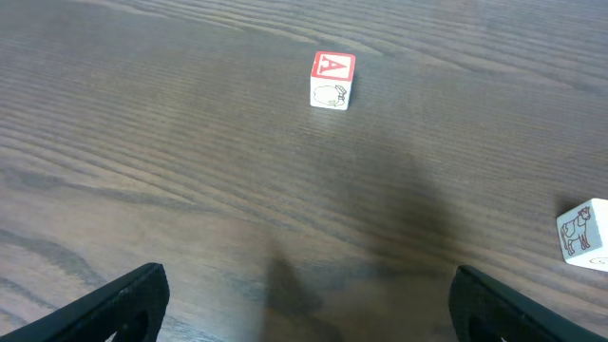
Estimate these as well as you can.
Operator: What lateral offset do the fingertips have to make up to be aligned with the block seen at 332,74? Reply in plain English.
Robot: 2.0 cm to the right or so.
Operator: How much further along its pointing direction must the tool tip go to reach the level of the block seen at 332,74? Reply in plain English.
Robot: About 16.2 cm.
